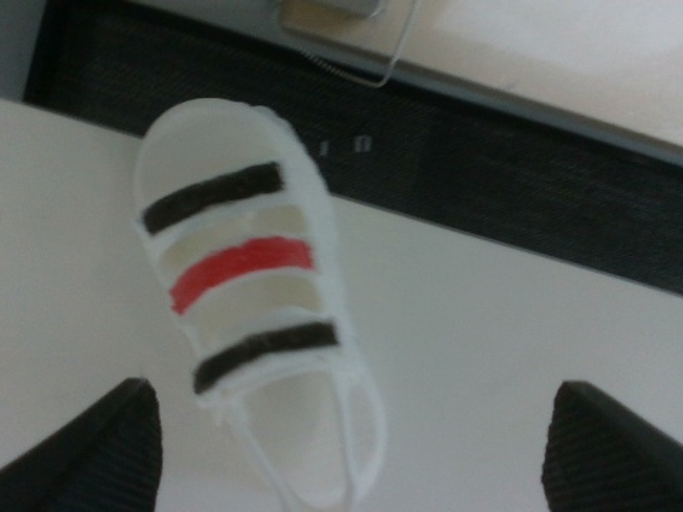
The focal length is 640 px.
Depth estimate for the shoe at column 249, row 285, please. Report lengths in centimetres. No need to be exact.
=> 17 cm
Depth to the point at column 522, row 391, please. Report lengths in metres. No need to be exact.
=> 0.23 m
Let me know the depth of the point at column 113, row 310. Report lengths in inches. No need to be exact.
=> 9 in
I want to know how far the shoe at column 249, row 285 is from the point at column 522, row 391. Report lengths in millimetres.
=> 110 mm
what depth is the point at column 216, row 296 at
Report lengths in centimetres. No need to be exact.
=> 17 cm
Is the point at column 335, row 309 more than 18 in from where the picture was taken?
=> no
